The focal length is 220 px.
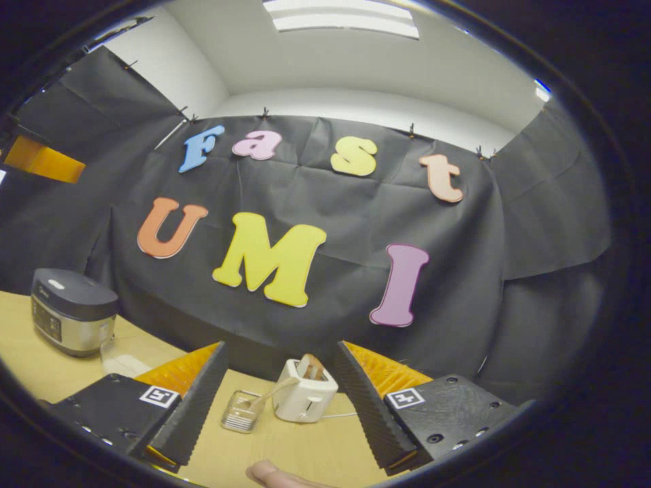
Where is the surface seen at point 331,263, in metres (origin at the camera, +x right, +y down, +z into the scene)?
(0.022, 0.070, 0.707)

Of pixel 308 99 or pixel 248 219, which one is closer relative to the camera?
pixel 248 219

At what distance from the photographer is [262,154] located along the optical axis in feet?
3.010

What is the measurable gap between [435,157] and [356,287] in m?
0.738

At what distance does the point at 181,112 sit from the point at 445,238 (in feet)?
5.667

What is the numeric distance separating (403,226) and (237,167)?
744 millimetres

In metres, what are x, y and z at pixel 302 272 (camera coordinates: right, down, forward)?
(-0.070, 0.102, 0.698)

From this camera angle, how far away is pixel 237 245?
74.0cm

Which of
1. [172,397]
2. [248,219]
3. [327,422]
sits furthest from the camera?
[248,219]

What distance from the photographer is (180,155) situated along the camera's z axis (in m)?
0.950

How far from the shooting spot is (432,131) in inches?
42.23

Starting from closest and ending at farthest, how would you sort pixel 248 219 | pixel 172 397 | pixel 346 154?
1. pixel 172 397
2. pixel 248 219
3. pixel 346 154

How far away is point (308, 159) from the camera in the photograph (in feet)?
2.941

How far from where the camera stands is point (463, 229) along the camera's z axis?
70.3 cm

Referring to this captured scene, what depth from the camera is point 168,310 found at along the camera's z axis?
626 millimetres

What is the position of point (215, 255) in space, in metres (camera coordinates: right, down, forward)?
(-0.392, 0.039, 0.730)

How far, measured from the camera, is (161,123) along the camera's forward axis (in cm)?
93.9

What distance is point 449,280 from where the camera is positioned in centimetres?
66.1

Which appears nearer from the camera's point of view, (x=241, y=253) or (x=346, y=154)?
(x=241, y=253)

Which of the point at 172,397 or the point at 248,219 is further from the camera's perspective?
the point at 248,219

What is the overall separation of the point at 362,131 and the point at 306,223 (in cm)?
62.2

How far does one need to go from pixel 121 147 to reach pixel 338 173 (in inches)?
47.25

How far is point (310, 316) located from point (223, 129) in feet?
3.910
